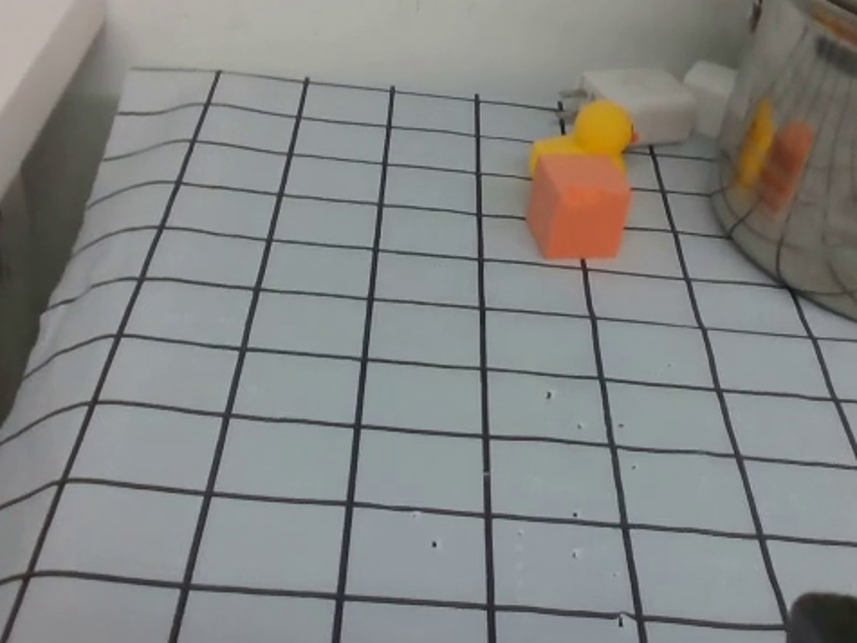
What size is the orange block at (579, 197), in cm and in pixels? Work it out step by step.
Actual size ≈ 4.7 cm
Edges: (579, 156), (579, 257)
Size in pixels = 257 - 156 = 101 px
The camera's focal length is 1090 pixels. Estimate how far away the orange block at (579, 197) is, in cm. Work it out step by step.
Depth = focal length × actual size / size in pixels = 1090 × 4.7 / 101 = 50.7 cm
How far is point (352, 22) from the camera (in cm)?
61.2
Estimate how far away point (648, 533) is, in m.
0.375
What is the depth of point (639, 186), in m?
0.570
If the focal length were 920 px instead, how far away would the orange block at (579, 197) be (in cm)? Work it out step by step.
Depth = focal length × actual size / size in pixels = 920 × 4.7 / 101 = 42.8 cm
